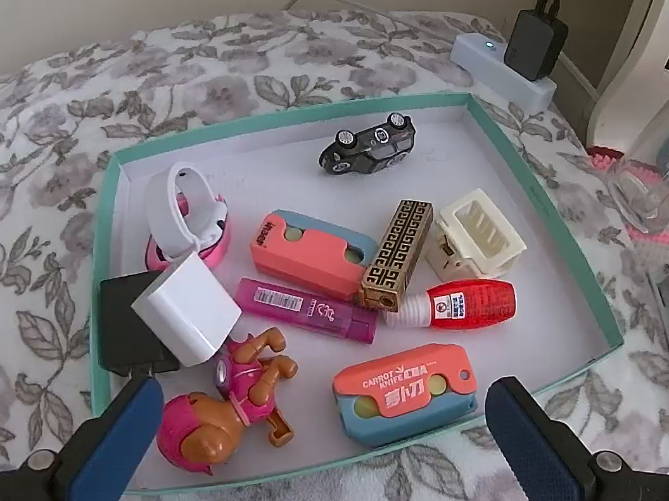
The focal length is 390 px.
**Which is nearer to us in this shot, the toy car near <372, 147> or the white charger near <188, 312>?**
white charger

**depth from camera for the teal tray near <555, 223>
(Unit: m)**
0.229

**Width of the toy car near <372, 147> please. (Unit: m)**
0.031

**The pink toy pup near <226, 407> is how far from the camera (m)?**
0.168

**nearer the camera? the pink tube near <308, 312> or the carrot knife near <403, 403>**
carrot knife

**So how far away from us is the red glue bottle near <467, 305> in this picture (m)?**
0.200

